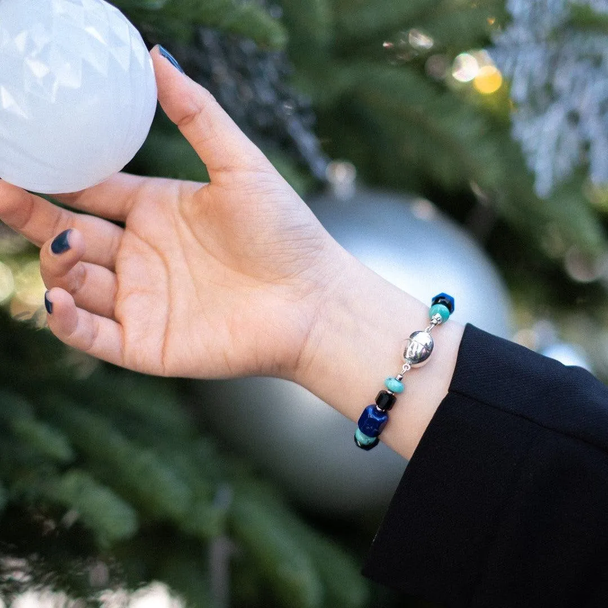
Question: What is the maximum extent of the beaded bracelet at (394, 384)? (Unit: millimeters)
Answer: 65 mm

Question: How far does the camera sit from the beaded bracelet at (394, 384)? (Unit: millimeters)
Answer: 373 mm

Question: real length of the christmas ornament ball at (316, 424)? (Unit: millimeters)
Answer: 134 mm

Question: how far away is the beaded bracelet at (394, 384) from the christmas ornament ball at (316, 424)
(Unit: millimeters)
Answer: 65 mm

